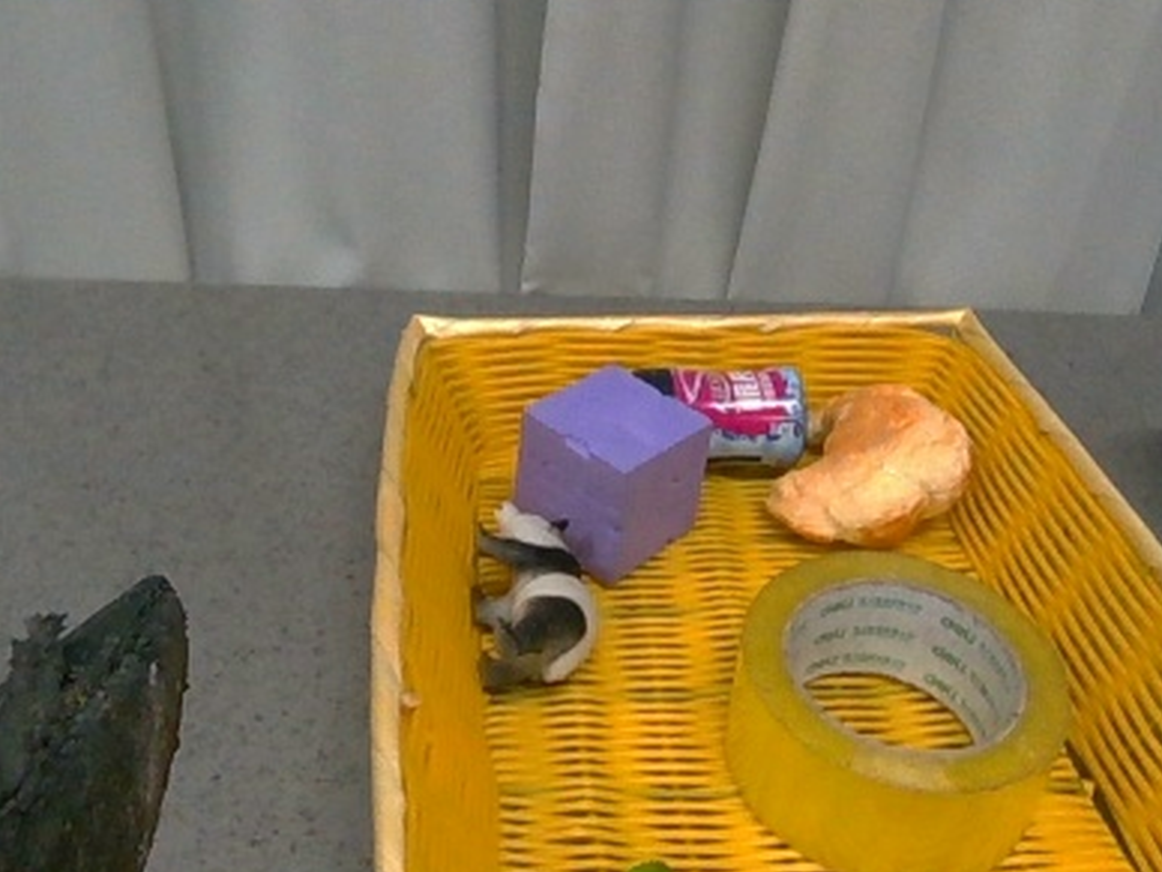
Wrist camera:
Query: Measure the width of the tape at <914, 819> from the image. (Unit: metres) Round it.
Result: Around 0.10 m, I'd say.
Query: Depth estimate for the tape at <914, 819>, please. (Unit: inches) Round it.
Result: Close to 14 in.
